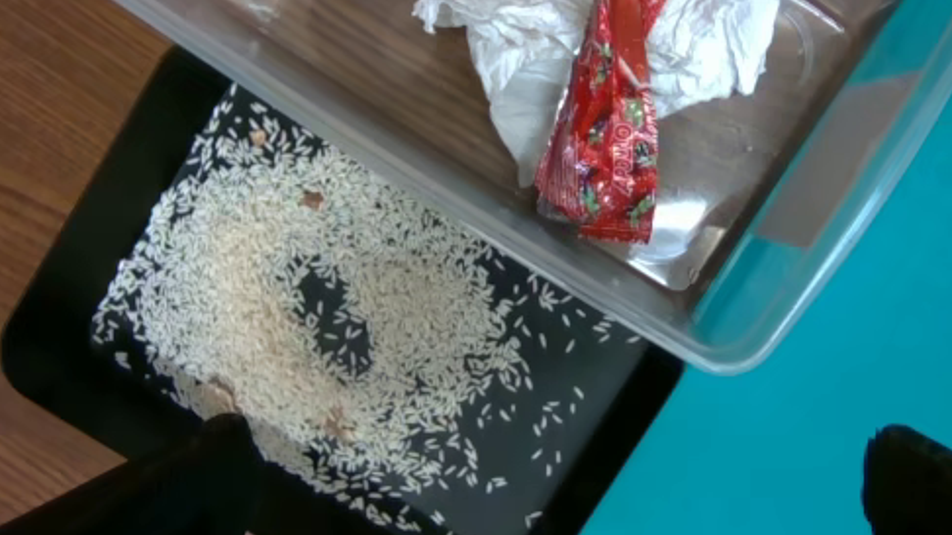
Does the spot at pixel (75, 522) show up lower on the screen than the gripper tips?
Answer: yes
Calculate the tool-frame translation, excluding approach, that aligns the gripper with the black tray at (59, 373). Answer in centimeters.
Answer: 24.5 to the left, 12.7 down
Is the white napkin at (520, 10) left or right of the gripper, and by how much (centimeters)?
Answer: 1.8 to the left
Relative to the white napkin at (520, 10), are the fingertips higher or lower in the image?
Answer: lower
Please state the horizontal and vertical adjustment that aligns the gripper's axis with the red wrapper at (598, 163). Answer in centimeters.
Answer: 1.4 to the right, 2.2 down
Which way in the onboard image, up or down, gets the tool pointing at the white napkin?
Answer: up
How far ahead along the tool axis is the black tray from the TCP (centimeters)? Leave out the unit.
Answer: 17.2
